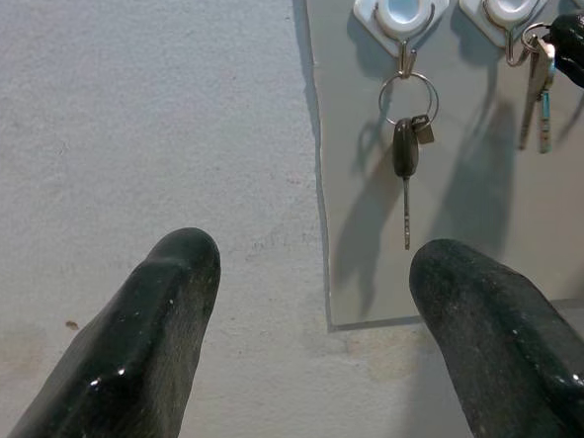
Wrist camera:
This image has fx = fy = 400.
Work out how far point (242, 280) is from the camera's viewpoint. Report lengths in cm. Digits only. 29
Find the depth of the silver key at (536, 82). Report lengths in cm. Digits only. 23
Give the depth of point (451, 56) relative to the camera. Report lengths in cm. Digits only. 24
For this image, determine the depth of point (238, 309). Report lengths in cm. Digits only. 29
Which is the far one, point (535, 160) or point (353, 397)? point (353, 397)
need distance the silver key at (536, 82) to point (242, 280)
Report lengths in cm. Digits only. 22
Would you say point (292, 238) is behind point (464, 266), depth-wise, from the camera's view? yes
Kindly provide the distance between point (464, 266) and point (238, 309). Report lengths in cm. Digits only. 23
